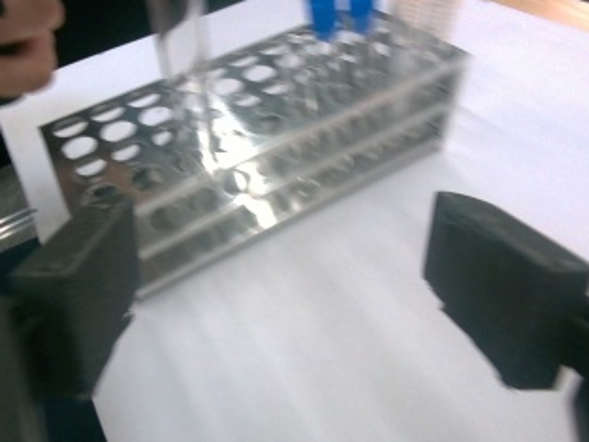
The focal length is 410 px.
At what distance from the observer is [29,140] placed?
0.340 metres

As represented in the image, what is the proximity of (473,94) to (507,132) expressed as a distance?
2.02 inches

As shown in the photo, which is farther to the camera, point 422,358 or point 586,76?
point 586,76

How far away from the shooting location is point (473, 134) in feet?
1.044

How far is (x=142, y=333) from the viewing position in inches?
8.75

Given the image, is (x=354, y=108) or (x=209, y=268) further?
(x=209, y=268)

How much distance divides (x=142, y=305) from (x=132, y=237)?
159mm

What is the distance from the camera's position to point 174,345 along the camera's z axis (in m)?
0.218

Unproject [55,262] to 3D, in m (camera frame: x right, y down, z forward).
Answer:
(-0.041, 0.007, 0.067)

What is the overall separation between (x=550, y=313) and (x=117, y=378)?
0.201m

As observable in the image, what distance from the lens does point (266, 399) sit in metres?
0.199

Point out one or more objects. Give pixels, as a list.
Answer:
- tube (175,40)

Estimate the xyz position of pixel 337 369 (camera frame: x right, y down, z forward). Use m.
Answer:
(0.021, 0.075, 0.208)

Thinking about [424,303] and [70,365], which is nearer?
[70,365]

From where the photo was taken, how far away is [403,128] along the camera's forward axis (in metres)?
0.268

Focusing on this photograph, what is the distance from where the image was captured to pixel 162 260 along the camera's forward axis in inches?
9.00

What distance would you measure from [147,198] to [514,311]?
0.159 meters

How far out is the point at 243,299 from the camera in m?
0.234
